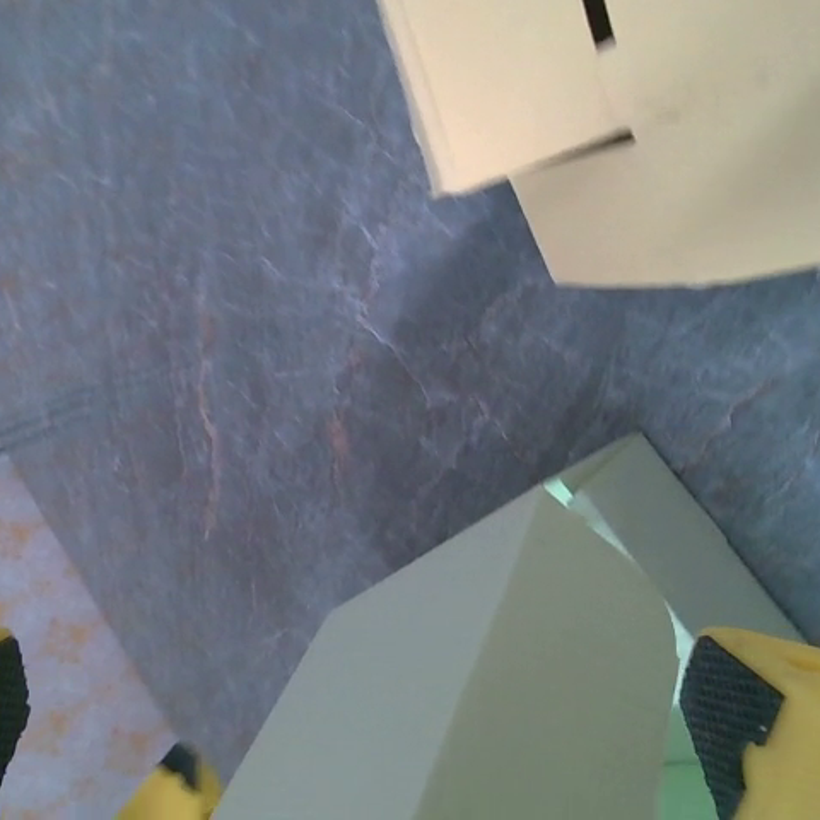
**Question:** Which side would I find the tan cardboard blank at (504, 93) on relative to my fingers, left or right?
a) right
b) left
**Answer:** a

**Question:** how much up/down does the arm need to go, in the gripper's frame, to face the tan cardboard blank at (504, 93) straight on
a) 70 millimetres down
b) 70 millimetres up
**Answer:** b

